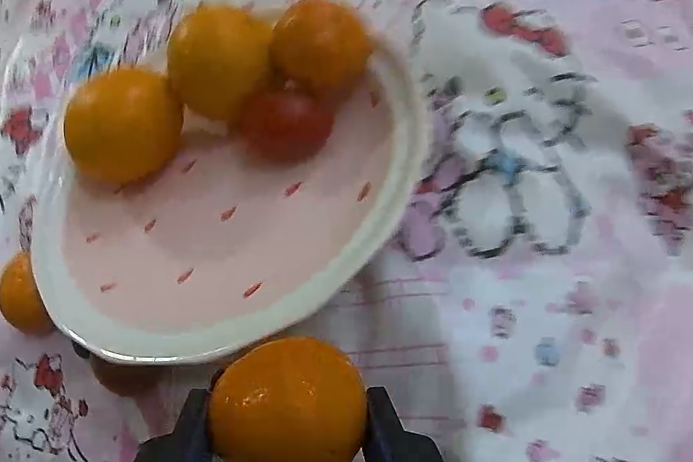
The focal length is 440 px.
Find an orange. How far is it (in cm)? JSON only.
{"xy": [287, 408], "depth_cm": 9.9}
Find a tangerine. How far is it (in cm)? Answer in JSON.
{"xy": [220, 50], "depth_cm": 17.0}
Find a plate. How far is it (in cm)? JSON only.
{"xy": [197, 261], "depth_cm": 19.1}
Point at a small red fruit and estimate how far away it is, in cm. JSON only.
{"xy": [287, 126], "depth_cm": 17.5}
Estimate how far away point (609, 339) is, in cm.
11.7
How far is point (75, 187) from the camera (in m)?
0.218
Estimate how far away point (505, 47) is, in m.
0.151
